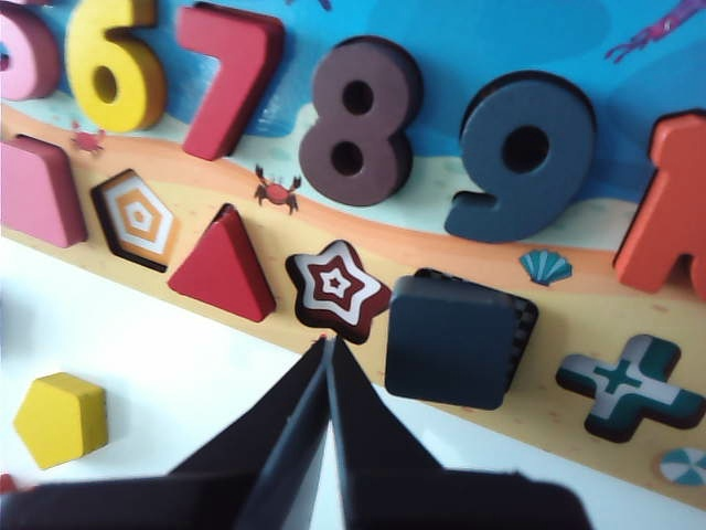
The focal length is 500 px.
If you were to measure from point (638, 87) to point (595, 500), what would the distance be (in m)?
0.116

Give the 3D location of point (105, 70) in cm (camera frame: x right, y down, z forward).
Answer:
(-7.3, -5.6, 14.4)

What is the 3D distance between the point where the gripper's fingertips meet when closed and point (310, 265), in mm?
32

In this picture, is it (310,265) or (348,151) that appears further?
(310,265)

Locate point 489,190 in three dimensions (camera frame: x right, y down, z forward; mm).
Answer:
(30, -17, 116)

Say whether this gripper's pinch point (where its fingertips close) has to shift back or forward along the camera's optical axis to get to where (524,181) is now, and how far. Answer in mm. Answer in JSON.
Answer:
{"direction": "back", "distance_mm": 25}

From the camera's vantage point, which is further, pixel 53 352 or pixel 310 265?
pixel 53 352

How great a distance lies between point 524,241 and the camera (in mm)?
125

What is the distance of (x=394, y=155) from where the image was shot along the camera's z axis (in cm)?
12.1

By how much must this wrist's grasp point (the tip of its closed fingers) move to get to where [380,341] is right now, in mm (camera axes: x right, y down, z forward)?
(15, 0, 16)

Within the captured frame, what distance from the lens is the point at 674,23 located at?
97mm

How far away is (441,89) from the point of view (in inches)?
4.64

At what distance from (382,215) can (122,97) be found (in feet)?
0.264

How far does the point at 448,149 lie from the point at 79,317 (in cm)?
15.7

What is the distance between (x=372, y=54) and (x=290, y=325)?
0.289ft

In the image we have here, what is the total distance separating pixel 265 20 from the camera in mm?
125

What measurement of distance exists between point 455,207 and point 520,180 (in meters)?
0.016

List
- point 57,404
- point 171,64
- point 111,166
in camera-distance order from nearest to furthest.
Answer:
point 171,64, point 111,166, point 57,404

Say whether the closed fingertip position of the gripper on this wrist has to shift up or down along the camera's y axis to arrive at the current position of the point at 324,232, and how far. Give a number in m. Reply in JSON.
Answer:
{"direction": "up", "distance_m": 0.033}

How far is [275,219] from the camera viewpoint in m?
0.150

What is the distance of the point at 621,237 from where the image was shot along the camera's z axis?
0.383ft

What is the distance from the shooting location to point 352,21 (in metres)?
0.119

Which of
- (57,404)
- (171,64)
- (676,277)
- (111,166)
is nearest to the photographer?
(676,277)

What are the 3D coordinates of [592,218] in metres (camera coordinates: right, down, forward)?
(0.054, -0.011, 0.117)

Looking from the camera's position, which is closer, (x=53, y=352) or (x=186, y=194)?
(x=186, y=194)

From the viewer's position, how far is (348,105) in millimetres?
121

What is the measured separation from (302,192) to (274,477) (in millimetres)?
80
